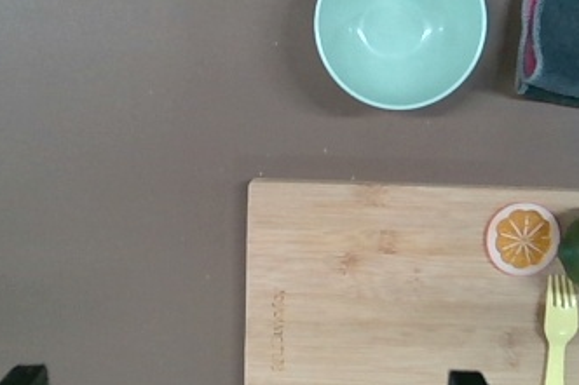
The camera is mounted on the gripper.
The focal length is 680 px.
Does the orange slice at (522, 237) measure wider than 70 millimetres across? True or false?
Answer:
false
I'm wondering how far the cutting board at (377, 295) is from the orange slice at (522, 237). Use millimeters. A rough figure will do. Don't use digits.
Answer:
one hundred twenty-one millimetres
